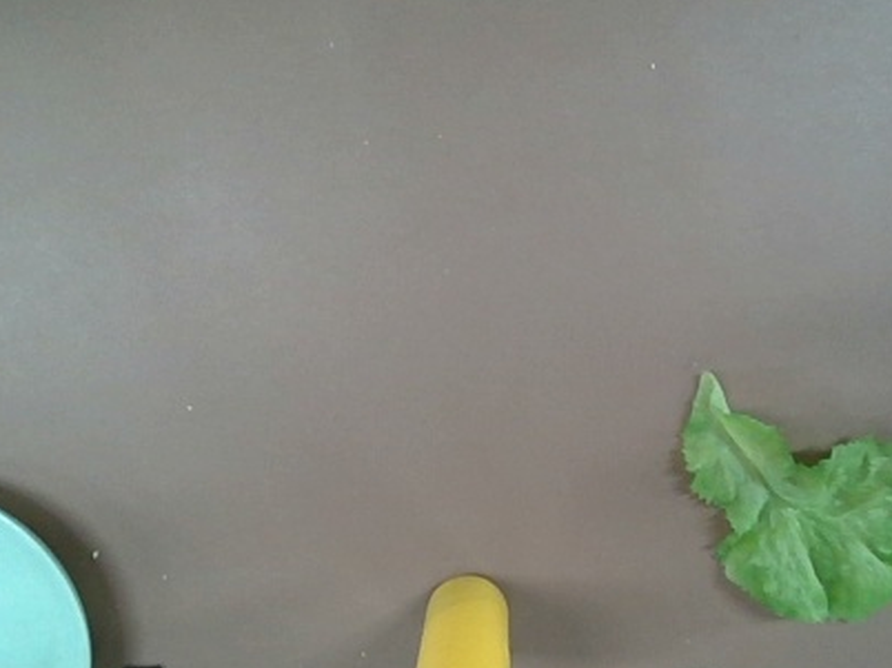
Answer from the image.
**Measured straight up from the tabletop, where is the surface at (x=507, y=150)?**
0.0 cm.

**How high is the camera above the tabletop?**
48.1 cm.

